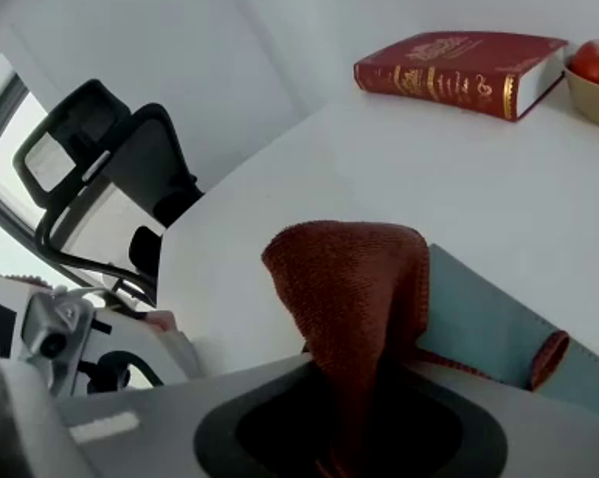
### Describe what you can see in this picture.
A reddish-brown cloth is at the gripper over a white table with a flat blue-grey item beside it, a thick red book and part of a bowl holding something red farther back, and a black mesh-backed chair to the left.

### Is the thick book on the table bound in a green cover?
No, the thick book has a dark red cover with gold decoration.

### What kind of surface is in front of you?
It is a smooth white tabletop.

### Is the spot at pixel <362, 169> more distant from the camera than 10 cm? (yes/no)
yes

